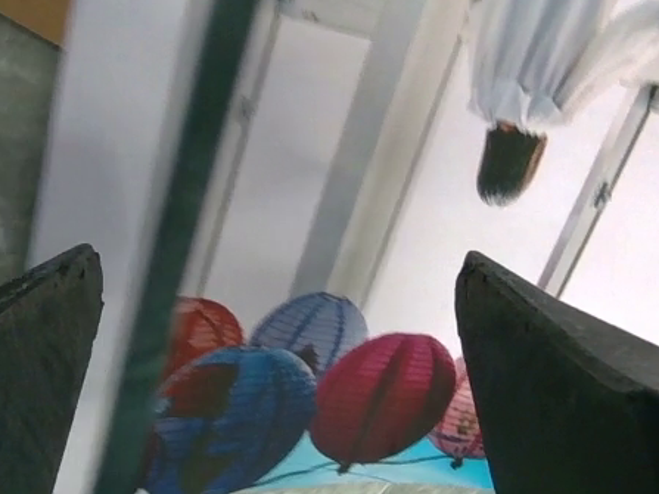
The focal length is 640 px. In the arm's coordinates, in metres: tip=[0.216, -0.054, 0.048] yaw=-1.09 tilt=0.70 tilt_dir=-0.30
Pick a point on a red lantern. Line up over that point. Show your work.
Red lantern: pixel (207, 332)
Spot straight below the gripper: (208, 196)
Offset right in the image ≈ -0.003 m
Offset up in the image ≈ -0.048 m
Image right, in the arm's axes = (cos(yaw), sin(yaw)) = (cos(-1.09), sin(-1.09)) = (0.462, -0.887)
Image up, in the arm's axes = (-sin(yaw), cos(yaw)) = (0.887, 0.462)
Move = offset right · image right + offset up · image up = -0.003 · (0.462, -0.887) + (-0.048) · (0.887, 0.462) = (-0.044, -0.020) m
Goal = tip + move = (0.216, -0.054) + (-0.044, -0.020) = (0.172, -0.074) m
Length of the move = √((-0.044)² + (-0.020)²) = 0.048 m
Lined up to begin with (within 0.02 m)? 0.048 ≥ 0.02, so no
